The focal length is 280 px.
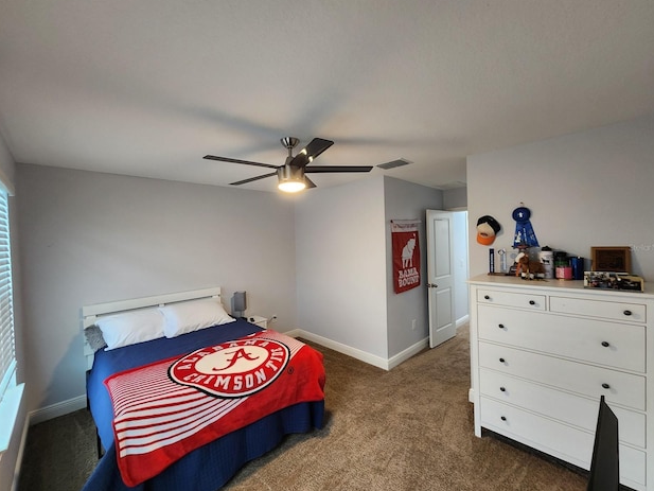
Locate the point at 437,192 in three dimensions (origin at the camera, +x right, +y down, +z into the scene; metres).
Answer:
(1.75, -0.83, 4.37)

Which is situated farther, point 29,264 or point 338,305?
point 338,305

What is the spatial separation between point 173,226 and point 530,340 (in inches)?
149

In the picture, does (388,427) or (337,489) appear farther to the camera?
(388,427)

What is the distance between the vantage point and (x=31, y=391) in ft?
8.47

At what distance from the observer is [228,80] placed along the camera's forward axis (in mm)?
1391

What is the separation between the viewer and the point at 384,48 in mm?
1183

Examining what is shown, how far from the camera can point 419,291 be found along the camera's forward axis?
156 inches

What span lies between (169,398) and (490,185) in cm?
311

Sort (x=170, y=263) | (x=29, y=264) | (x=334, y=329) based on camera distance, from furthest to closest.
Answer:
(x=334, y=329)
(x=170, y=263)
(x=29, y=264)

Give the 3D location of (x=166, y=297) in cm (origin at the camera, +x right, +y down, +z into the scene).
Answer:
(-193, 63, 336)

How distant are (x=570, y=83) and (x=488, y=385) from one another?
2.10 metres

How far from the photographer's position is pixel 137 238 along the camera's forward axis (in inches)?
126

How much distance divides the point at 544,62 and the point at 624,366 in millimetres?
1817

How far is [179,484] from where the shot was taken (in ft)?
5.55

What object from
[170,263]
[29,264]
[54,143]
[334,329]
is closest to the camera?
[54,143]

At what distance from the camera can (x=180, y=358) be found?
2.35 metres

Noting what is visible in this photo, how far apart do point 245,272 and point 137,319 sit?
147cm

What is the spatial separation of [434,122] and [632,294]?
5.21 ft

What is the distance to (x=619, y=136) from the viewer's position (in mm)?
2013

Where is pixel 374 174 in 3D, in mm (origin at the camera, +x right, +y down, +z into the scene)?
(581, -857, 3358)

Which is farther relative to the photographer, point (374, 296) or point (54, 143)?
point (374, 296)

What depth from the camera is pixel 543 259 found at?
89.1 inches
